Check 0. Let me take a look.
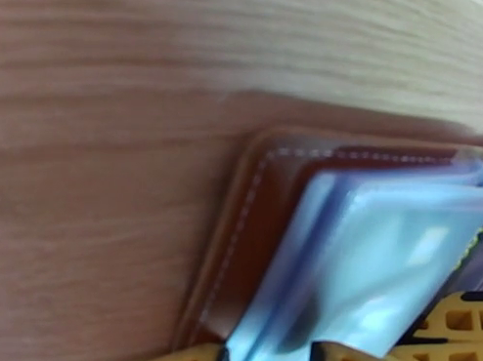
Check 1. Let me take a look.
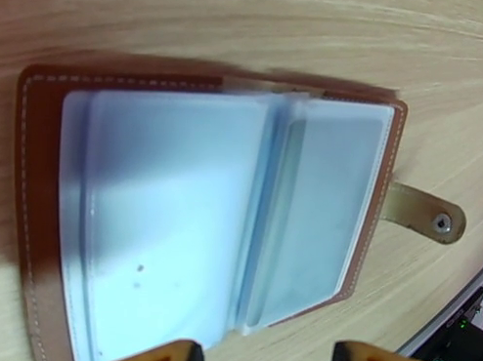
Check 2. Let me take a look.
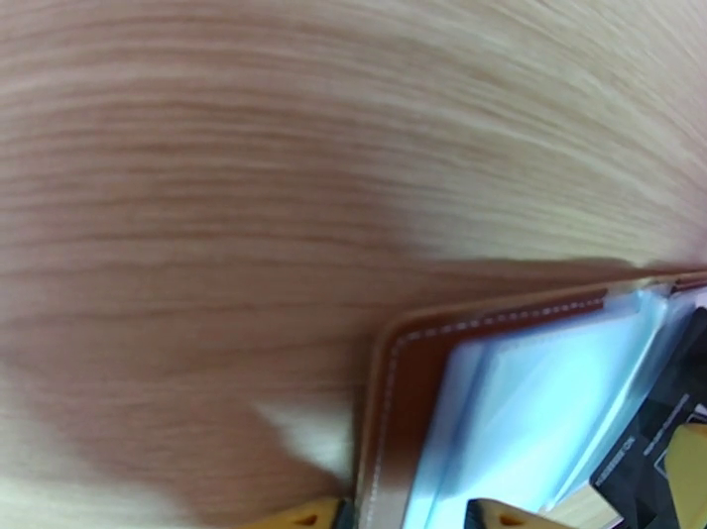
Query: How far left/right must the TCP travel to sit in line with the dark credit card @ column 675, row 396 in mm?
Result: Right 98 millimeters
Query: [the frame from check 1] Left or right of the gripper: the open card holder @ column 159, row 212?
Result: Left
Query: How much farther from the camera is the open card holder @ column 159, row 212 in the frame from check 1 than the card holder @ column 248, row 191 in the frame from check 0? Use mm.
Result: 43 millimeters
